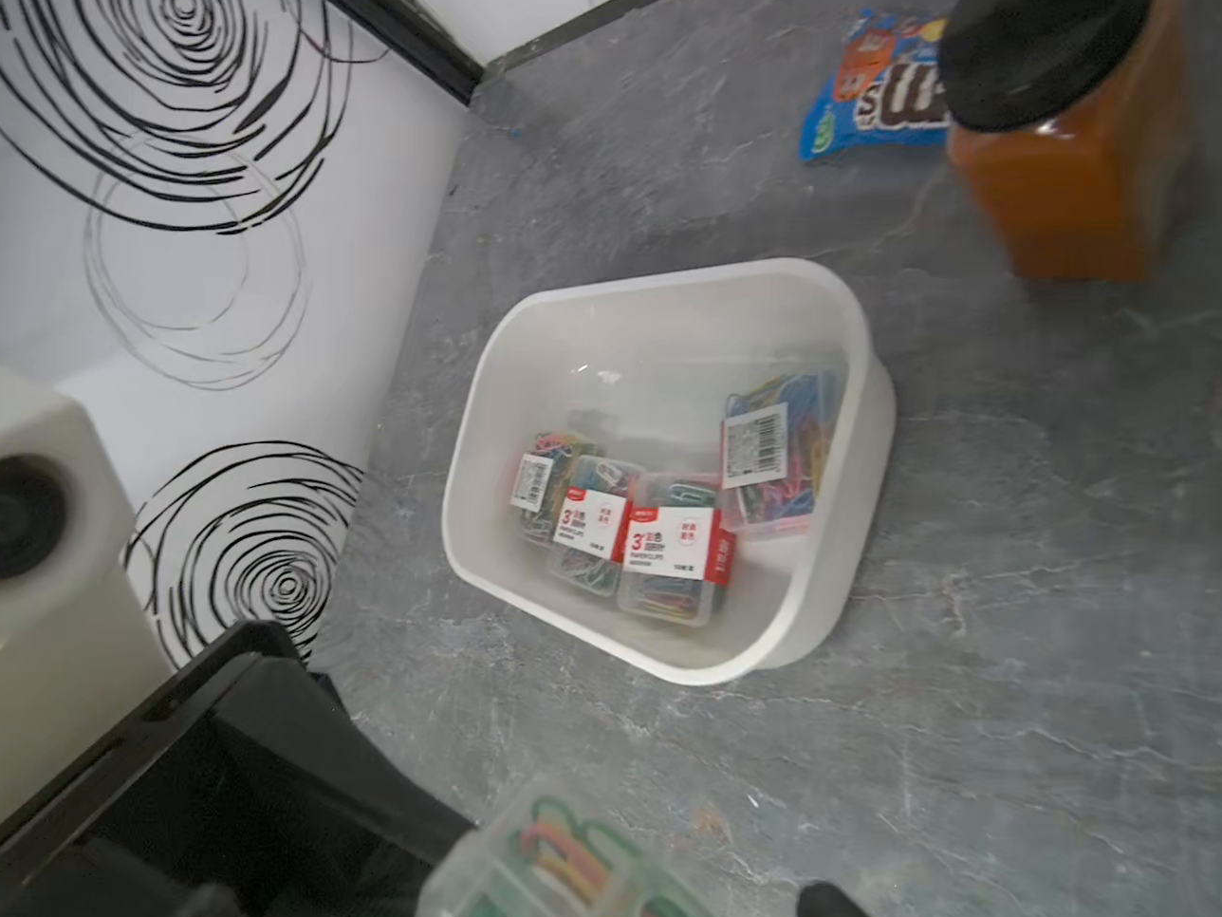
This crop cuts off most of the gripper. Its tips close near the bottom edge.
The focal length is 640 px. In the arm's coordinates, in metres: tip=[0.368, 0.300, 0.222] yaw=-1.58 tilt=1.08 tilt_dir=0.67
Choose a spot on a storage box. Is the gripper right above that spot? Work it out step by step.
Storage box: at (832, 604)
Spot straight below the gripper: (522, 904)
Offset right in the image ≈ -0.030 m (measured parallel to the ground, though from here the point appears right of the landing spot)
Offset up in the image ≈ 0.074 m
Image right, in the arm's axes = (cos(yaw), sin(yaw)) = (cos(-1.58), sin(-1.58)) = (-0.009, -1.000)
Image up, in the arm's axes = (-sin(yaw), cos(yaw)) = (1.000, -0.009)
Move = offset right × image right + offset up × image up = -0.030 × (-0.009, -1.000) + 0.074 × (1.000, -0.009) = (0.074, 0.029) m
Goal = tip + move = (0.368, 0.300) + (0.074, 0.029) = (0.442, 0.329) m
Length of the move = √(0.074² + 0.029²) = 0.079 m
Lined up (within 0.02 m)? 0.079 ≥ 0.02, so no
